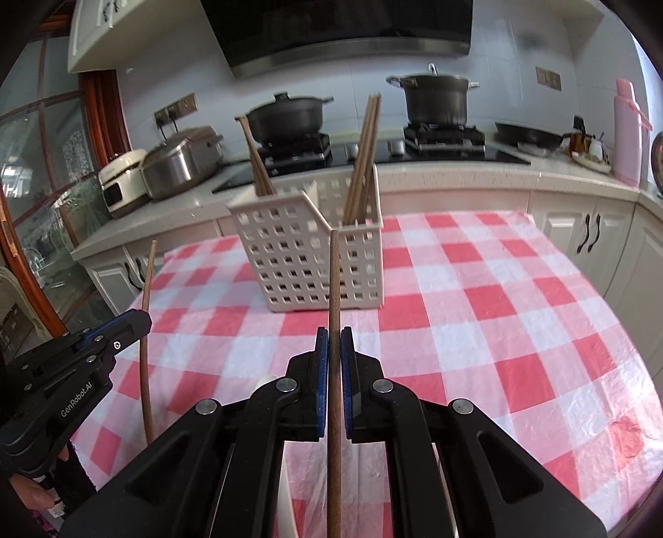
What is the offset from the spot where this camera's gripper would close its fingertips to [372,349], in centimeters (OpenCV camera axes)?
(3.8, 3.9, 11.6)

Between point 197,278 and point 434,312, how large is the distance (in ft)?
1.300

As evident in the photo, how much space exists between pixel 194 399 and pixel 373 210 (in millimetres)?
283

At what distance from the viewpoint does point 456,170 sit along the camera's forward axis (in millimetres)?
418

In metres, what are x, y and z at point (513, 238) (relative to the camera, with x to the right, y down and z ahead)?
(0.316, -0.062, 0.365)

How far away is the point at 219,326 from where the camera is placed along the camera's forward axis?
30.6cm

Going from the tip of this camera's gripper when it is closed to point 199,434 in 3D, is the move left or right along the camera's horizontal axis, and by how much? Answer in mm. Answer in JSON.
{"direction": "left", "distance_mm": 38}

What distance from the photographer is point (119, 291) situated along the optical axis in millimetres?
709

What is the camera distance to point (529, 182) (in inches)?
15.90

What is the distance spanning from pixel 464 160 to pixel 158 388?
681mm

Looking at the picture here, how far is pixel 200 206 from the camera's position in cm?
49.5

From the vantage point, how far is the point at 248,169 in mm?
715

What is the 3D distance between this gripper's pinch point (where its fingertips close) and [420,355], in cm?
13.6

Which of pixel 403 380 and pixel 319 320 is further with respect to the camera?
pixel 319 320

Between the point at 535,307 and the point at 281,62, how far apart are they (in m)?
1.017

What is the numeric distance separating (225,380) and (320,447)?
125 millimetres

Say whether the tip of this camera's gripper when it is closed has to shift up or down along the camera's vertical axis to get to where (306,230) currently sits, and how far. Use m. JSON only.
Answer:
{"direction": "up", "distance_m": 0.077}

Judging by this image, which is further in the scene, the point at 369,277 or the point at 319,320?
the point at 319,320

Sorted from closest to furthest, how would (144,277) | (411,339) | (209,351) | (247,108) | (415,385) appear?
(415,385), (411,339), (209,351), (144,277), (247,108)

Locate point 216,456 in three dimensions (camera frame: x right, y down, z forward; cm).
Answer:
(-3.3, 5.2, 5.3)

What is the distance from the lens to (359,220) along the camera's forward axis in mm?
273

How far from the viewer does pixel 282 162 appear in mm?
644

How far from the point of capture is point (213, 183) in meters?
0.688

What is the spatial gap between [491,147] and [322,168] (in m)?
0.528

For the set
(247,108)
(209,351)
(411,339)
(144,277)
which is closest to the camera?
(411,339)

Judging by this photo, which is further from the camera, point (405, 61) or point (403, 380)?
point (405, 61)

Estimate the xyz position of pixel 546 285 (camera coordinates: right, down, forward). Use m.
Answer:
(0.292, 0.017, 0.260)
